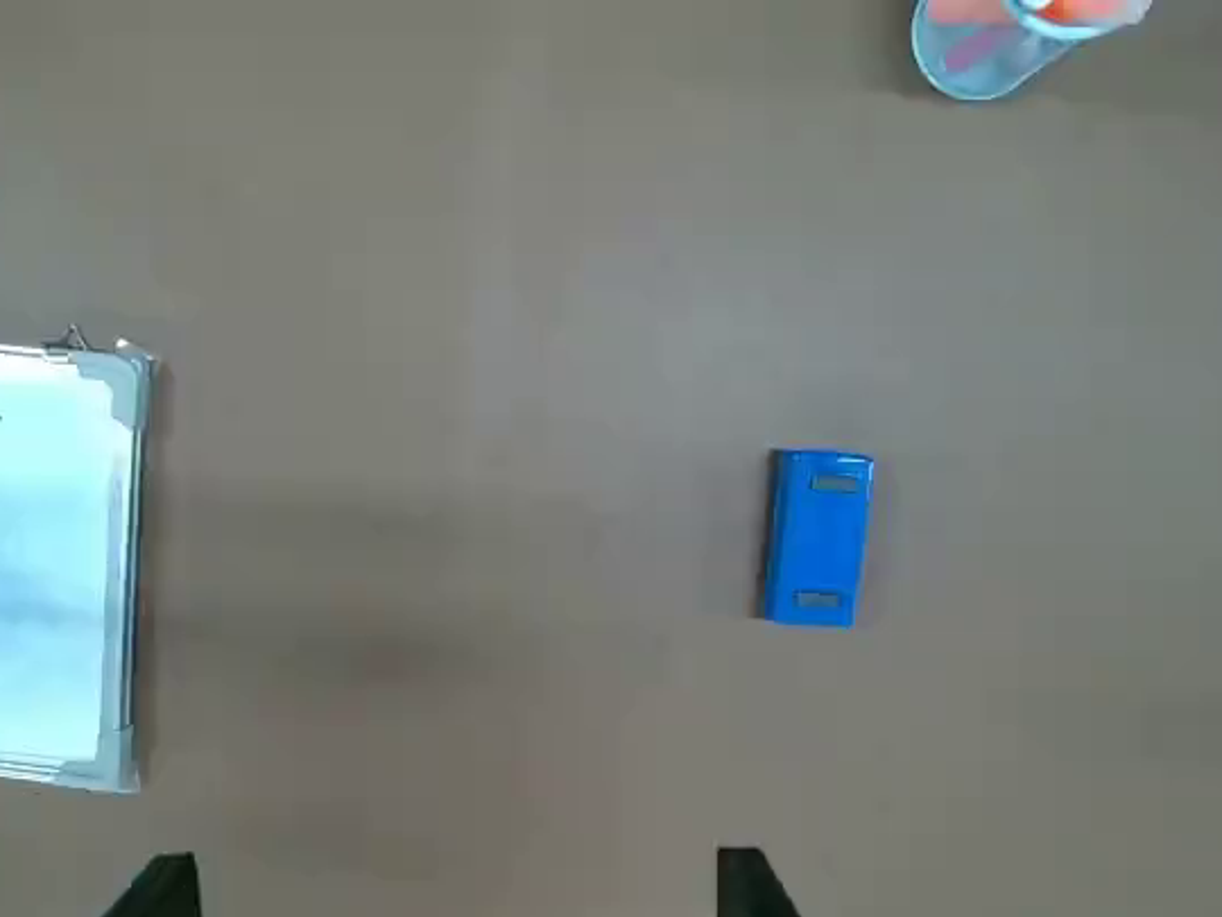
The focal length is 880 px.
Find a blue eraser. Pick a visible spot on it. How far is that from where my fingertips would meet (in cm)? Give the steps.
Where the fingertips would meet: pixel (466, 854), depth ≈ 15.6 cm
Blue eraser: pixel (820, 535), depth ≈ 53.8 cm
Forward = object depth - fingertip depth = 53.8 - 15.6 = 38.2 cm
Right of the fingertips ≈ 19.6 cm
Down from the fingertips ≈ -6.2 cm
Distance = √(forward² + right² + down²) = √(38.2² + 19.6² + (-6.2)²) = 43.4 cm
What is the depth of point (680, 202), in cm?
54.6
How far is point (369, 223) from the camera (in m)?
0.555
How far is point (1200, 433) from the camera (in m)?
0.553
